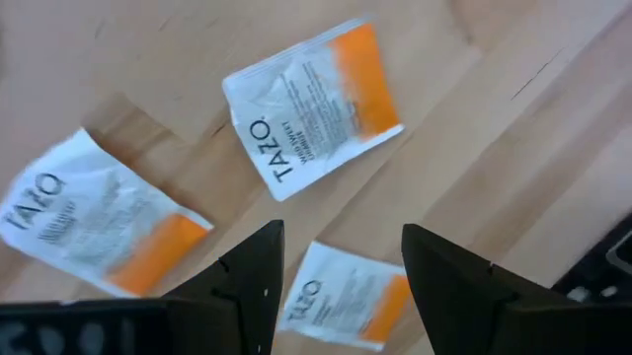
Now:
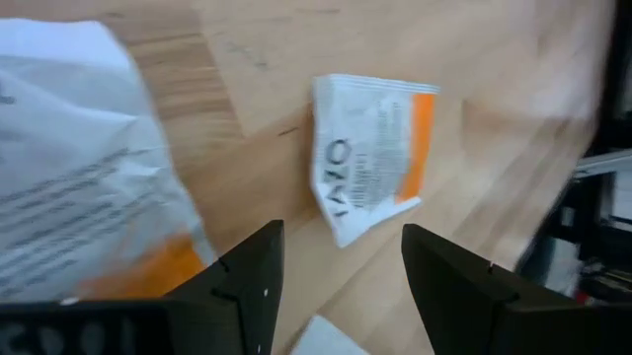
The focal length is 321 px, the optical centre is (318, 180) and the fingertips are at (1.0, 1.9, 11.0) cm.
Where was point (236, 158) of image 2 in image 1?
[191, 159]
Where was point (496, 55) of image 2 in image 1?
out of view
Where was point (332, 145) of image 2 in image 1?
[251, 127]
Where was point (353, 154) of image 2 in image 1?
[275, 126]
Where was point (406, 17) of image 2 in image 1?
out of view
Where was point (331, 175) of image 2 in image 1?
[264, 147]
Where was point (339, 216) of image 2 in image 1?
[282, 175]
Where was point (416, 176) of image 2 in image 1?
[382, 109]
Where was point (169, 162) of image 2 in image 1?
[143, 180]
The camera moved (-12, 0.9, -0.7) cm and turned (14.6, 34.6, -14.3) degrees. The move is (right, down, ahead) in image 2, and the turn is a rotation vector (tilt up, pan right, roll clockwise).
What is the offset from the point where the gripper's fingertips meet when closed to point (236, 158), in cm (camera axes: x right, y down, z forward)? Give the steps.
Match in image 1: (191, 159)
Lens distortion: small
With the camera's turn undone = (191, 159) rotated by (-14.6, -34.6, 14.3) degrees = (-154, 170)
Shift in x = -154 - 236 = -390 px
Pixels from centre = -154 - 318 = -472 px
Depth = (focal length * move right - pixels from centre * move ahead) / shift = (321 * (-12) - (-472) * (-0.7)) / (-390) = (-3852 - 330.4) / (-390) = -4182.4 / (-390) = 10.7 cm
Right of the camera = (x - centre x) * depth / focal length = (236 - 318) * 10.7 / 321 = -2.7 cm
Down from the camera = (y - centre y) * depth / focal length = (158 - 180) * 10.7 / 321 = -0.7 cm
From the fingertips = (right, down, depth) - fingertips = (-2.7, -0.7, 10.7) - (1.0, 1.9, 11.0) = (-3.7, -2.6, -0.3) cm
Is that point where the fingertips would close? no
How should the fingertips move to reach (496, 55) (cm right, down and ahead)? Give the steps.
Match in image 1: out of view, so can't triangulate
Estimated depth: about 21.8 cm
Right of the camera: about 12.2 cm
Down from the camera: about -8.6 cm
From the fingertips = (right, down, depth) - fingertips = (12.2, -8.6, 21.8) - (1.0, 1.9, 11.0) = (11.2, -10.5, 10.8) cm
Is that point where the fingertips would close? no
